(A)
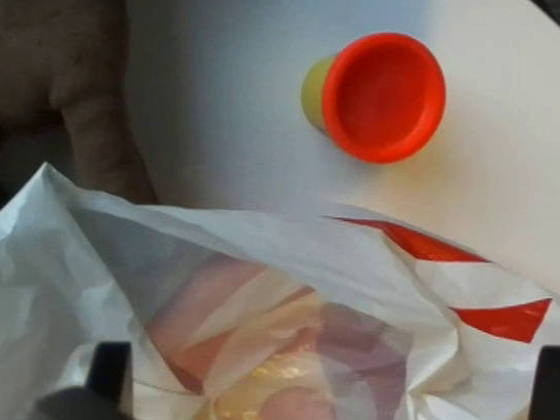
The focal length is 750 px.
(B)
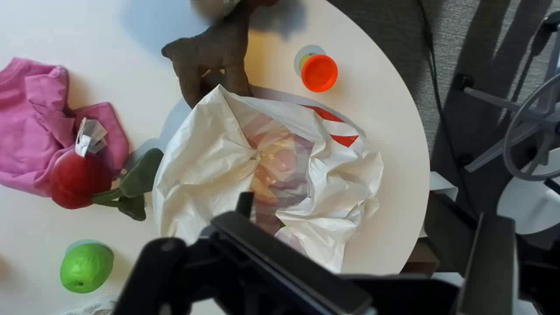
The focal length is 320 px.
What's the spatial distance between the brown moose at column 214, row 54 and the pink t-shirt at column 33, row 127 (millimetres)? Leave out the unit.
274

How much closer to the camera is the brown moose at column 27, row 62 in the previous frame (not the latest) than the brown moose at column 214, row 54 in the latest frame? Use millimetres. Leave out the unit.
135

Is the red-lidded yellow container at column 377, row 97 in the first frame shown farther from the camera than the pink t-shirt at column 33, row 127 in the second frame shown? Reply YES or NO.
NO

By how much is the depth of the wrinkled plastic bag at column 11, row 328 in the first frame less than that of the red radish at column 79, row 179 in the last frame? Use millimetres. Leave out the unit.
141

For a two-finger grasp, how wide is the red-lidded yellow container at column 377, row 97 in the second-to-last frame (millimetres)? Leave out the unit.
53

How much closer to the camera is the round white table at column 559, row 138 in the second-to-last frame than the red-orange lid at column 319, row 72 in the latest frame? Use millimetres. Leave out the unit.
72

